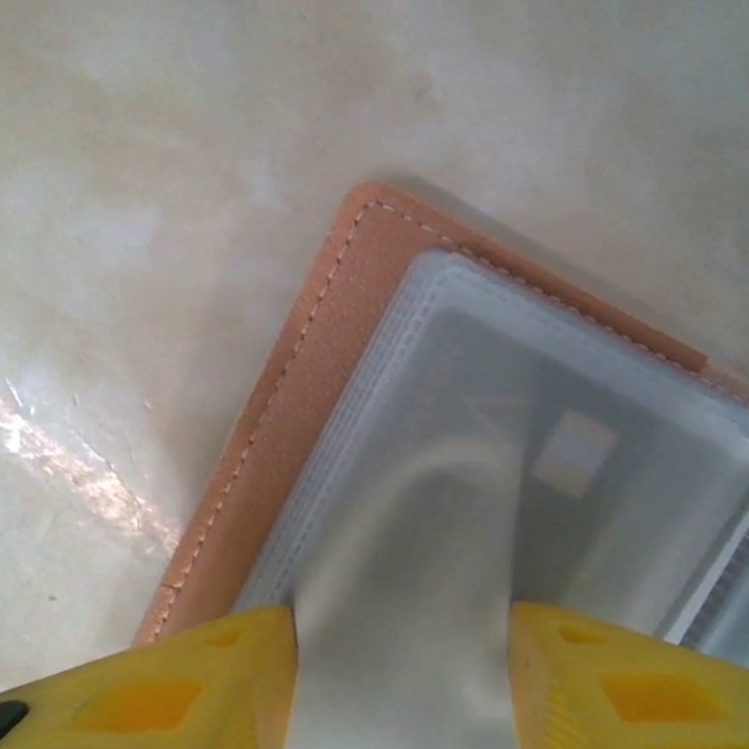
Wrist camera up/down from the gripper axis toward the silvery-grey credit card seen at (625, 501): Up
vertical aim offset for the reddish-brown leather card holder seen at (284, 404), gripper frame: 0.029 meters up
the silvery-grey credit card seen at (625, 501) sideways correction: 0.035 meters to the right
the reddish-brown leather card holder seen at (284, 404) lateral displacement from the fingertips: 0.018 meters to the left
